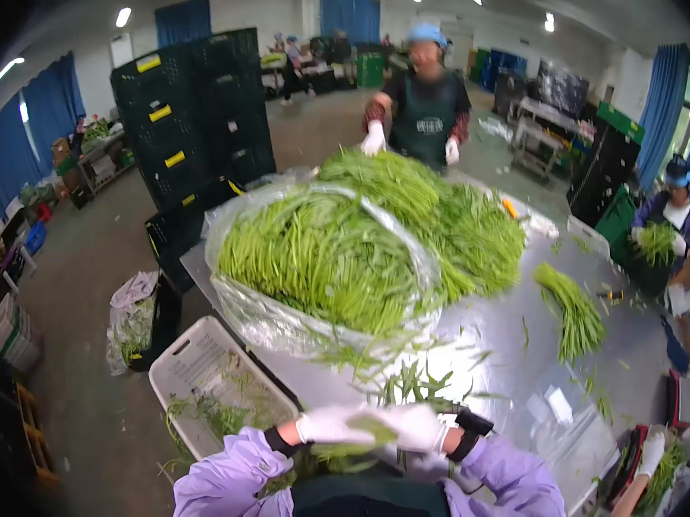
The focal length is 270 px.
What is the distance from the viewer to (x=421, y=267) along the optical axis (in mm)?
768

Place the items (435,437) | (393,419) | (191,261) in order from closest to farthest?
(435,437), (393,419), (191,261)

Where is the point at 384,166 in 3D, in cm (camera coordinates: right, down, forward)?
(14.6, -34.7, 94.5)

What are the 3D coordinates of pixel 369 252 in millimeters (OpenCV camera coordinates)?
(63, -16, 696)

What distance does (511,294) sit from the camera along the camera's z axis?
2.518 ft

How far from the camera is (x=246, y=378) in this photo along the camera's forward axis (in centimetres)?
109.8

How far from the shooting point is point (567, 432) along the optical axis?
43.7 centimetres

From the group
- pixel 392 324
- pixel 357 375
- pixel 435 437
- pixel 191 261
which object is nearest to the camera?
pixel 435 437

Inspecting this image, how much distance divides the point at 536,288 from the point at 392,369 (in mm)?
608

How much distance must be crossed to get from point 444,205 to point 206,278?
89.4 centimetres

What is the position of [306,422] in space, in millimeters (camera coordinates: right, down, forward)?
(-63, 254, 352)

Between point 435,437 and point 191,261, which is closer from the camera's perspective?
point 435,437

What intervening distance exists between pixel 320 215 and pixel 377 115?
0.736 m

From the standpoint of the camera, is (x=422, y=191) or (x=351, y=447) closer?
(x=351, y=447)

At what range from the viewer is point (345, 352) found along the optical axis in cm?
66.2

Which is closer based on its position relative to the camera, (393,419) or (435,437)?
(435,437)

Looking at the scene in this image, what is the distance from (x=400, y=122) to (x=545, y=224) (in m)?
0.950

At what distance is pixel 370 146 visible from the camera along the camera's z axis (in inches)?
40.51

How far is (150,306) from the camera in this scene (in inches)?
53.22

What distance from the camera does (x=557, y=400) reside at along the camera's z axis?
0.503 meters

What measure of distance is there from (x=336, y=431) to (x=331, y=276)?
38.5 cm

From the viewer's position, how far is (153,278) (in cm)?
149.5

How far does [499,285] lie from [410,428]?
631 mm
